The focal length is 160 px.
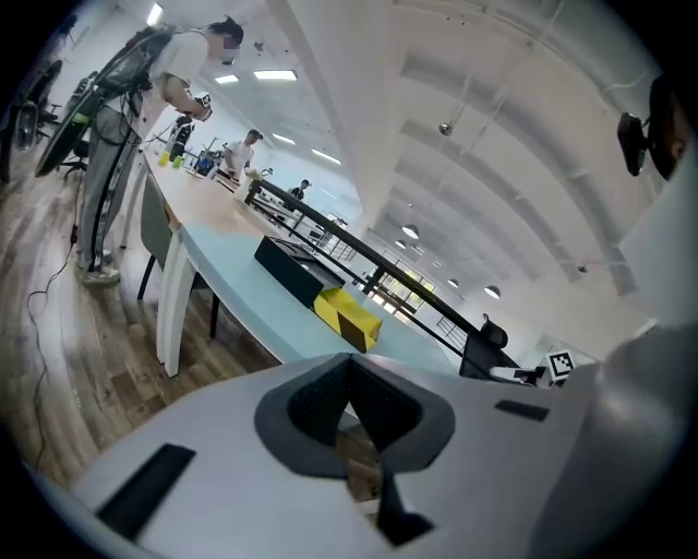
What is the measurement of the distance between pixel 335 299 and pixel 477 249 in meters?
5.731

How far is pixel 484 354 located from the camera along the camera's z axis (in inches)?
32.85

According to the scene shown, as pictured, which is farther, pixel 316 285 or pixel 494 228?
pixel 494 228

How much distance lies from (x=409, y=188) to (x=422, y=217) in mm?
1219

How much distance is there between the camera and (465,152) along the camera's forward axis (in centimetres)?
230.3

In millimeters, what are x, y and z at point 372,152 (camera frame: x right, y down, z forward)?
(479, -2503, 2772)

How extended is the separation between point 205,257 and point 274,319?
224 millimetres

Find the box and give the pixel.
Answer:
(326, 294)

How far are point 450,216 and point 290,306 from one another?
5.321 metres

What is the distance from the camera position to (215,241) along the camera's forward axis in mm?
390

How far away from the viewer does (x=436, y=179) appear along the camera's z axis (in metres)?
3.461

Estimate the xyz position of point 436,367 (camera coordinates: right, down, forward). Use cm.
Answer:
(40.7, 40.7, 65.2)

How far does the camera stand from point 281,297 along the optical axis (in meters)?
0.396

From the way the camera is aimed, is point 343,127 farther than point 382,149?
No

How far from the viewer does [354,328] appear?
0.402 meters

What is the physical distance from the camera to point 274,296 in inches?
14.84

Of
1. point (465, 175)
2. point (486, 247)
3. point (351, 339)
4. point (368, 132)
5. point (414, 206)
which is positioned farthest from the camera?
point (414, 206)

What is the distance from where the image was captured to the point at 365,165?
303.4 cm
